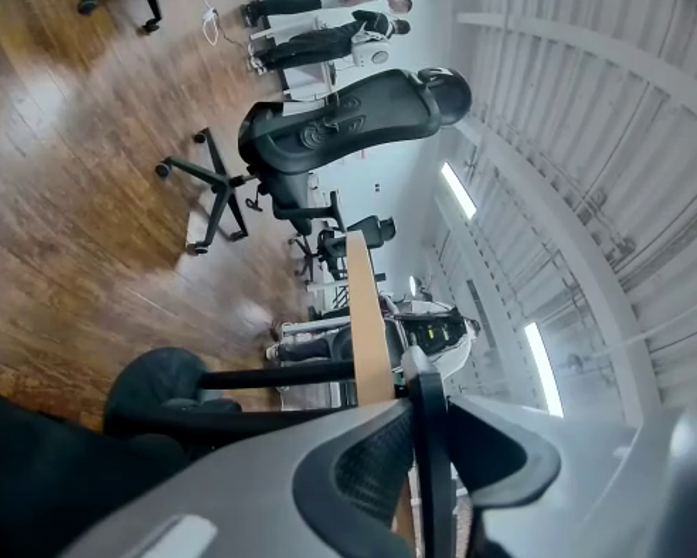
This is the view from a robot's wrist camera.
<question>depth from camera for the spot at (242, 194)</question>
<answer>approximately 150 cm</answer>
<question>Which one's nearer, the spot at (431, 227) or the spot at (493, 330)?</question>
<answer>the spot at (493, 330)</answer>
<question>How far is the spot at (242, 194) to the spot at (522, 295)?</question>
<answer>approximately 372 cm</answer>
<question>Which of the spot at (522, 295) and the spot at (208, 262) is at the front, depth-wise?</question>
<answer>the spot at (208, 262)</answer>
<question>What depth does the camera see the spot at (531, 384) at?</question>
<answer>approximately 240 cm</answer>
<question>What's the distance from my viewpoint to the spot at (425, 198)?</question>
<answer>approximately 486 cm</answer>
